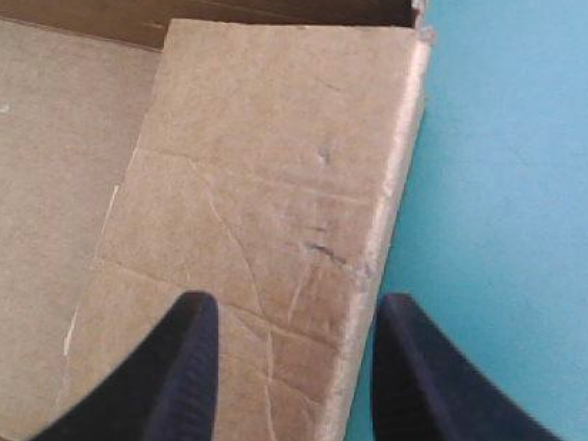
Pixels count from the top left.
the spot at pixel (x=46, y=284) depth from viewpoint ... 295 millimeters.
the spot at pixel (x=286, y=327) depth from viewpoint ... 190 millimeters.
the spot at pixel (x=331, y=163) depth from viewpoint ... 192 millimeters.
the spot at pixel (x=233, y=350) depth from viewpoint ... 195 millimeters.
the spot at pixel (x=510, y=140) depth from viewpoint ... 275 millimeters.
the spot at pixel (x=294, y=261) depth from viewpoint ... 192 millimeters.
